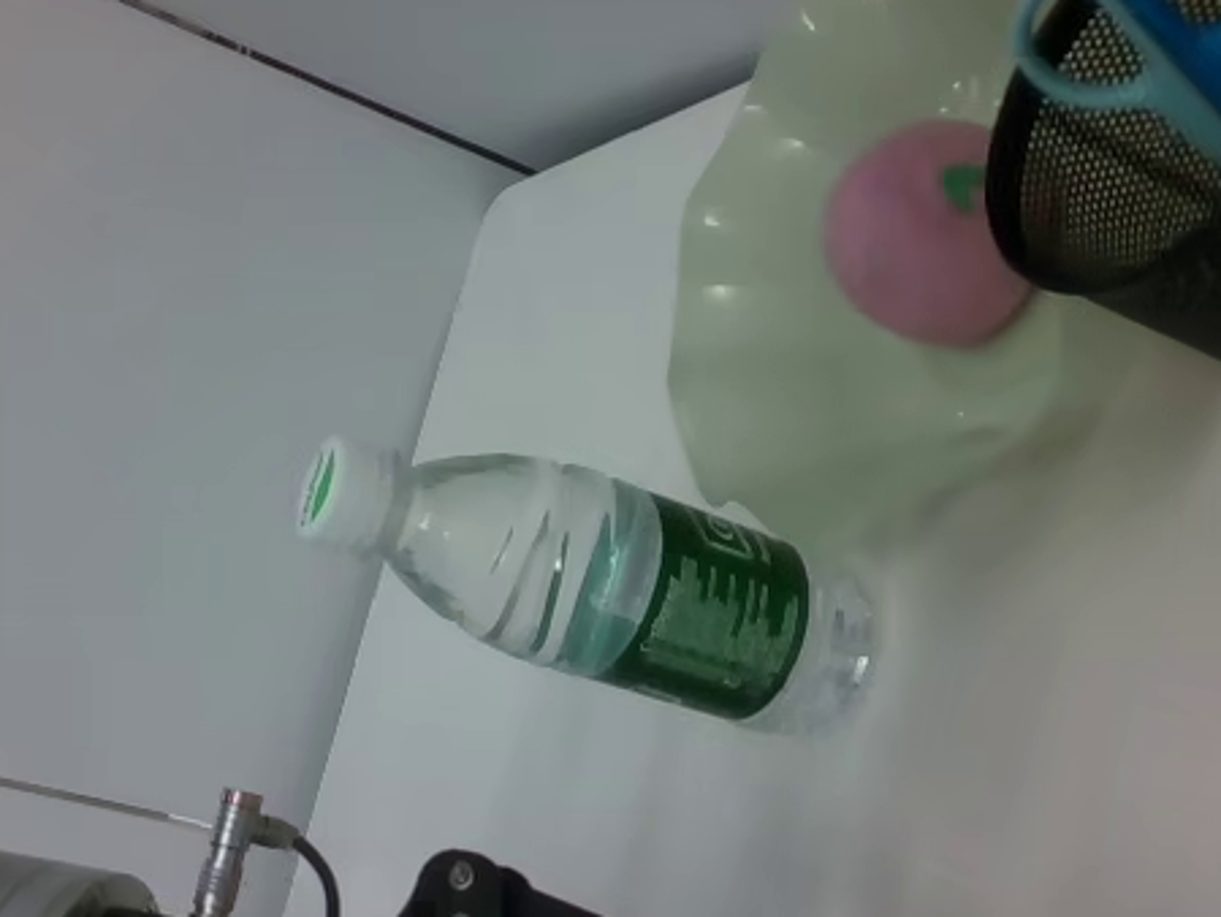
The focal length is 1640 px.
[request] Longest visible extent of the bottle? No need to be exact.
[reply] approx. 7 inches
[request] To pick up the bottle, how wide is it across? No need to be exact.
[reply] approx. 2 inches
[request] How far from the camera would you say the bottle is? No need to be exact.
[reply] approx. 18 inches
